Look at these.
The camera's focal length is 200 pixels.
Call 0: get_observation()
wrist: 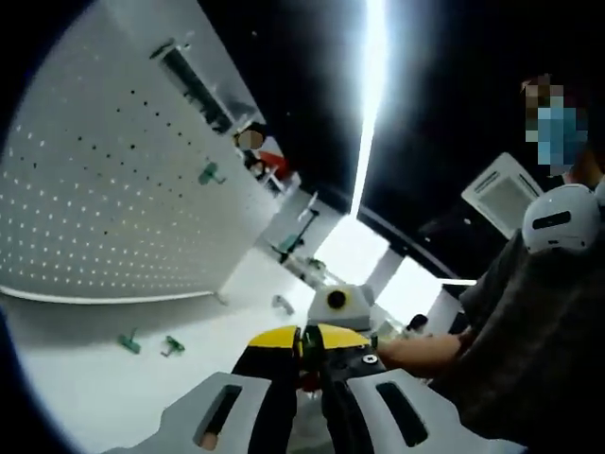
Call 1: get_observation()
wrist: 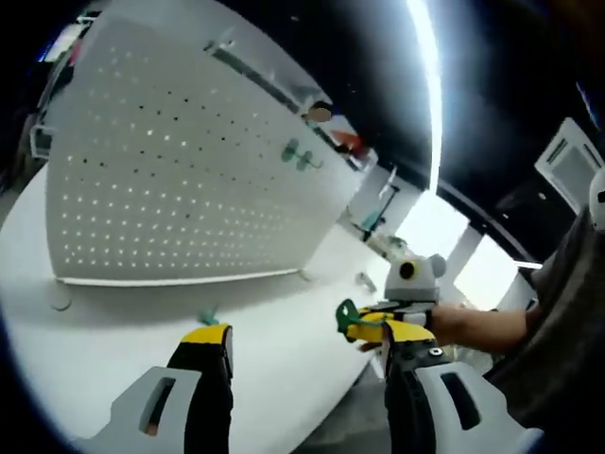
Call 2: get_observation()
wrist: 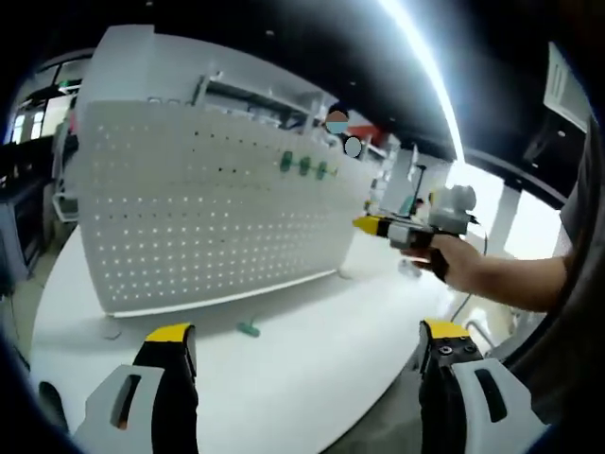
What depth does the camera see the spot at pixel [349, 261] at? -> From the lens, the spot at pixel [349, 261] is about 2.6 feet away.
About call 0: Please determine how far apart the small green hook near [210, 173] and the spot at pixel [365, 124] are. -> The straight-line distance between the small green hook near [210, 173] and the spot at pixel [365, 124] is 7.8 feet.
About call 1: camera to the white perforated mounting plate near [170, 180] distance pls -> The z-distance from the camera to the white perforated mounting plate near [170, 180] is 0.7 feet.
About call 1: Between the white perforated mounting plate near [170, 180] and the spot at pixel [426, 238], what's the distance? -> The distance from the white perforated mounting plate near [170, 180] to the spot at pixel [426, 238] is 18.3 feet.
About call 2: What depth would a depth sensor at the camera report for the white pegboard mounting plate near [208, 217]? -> Relative to the camera, the white pegboard mounting plate near [208, 217] sits at a depth of 1.0 feet.
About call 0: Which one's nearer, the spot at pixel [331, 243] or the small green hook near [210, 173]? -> Comparing how far the spot at pixel [331, 243] and the small green hook near [210, 173] are from the camera, the nearer is the small green hook near [210, 173].
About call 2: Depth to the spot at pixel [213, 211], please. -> Looking through the camera, the spot at pixel [213, 211] is about 1.0 feet away.
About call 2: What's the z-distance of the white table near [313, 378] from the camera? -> Relative to the camera, the white table near [313, 378] sits at a depth of 0.9 feet.
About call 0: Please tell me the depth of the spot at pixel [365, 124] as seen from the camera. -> The camera's distance to the spot at pixel [365, 124] comes out to 7.0 feet.
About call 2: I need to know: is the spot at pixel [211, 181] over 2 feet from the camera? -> no
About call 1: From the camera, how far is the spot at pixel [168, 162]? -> The camera is separated from the spot at pixel [168, 162] by 0.7 feet.
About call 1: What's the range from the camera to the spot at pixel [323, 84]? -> Along the camera's viewing axis, the spot at pixel [323, 84] is 9.4 feet out.
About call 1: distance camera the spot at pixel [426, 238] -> The camera's distance to the spot at pixel [426, 238] comes out to 15.2 feet.
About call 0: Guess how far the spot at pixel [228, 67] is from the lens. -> The camera depth at the spot at pixel [228, 67] is 6.8 feet.
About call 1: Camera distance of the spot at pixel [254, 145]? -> Measured from the camera, the spot at pixel [254, 145] is 0.9 feet away.
